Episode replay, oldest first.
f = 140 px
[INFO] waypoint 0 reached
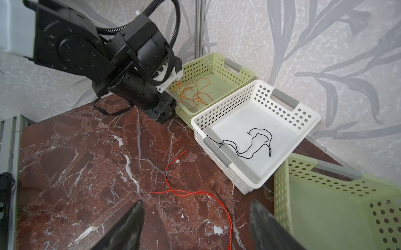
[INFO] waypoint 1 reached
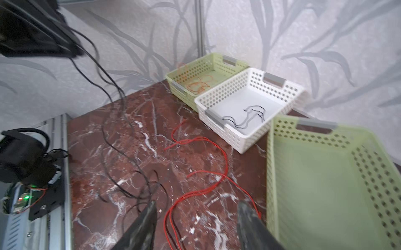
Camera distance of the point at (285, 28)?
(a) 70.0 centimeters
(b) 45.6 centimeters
b
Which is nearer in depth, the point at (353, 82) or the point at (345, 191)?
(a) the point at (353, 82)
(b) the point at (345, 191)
b
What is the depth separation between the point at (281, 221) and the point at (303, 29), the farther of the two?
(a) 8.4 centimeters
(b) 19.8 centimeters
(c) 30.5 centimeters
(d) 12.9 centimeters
d
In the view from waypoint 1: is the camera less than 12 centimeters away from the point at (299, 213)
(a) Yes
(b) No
b
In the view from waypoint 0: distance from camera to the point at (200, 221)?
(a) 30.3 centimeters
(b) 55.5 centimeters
a
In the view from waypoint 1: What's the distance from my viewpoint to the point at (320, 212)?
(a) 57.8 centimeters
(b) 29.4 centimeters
b
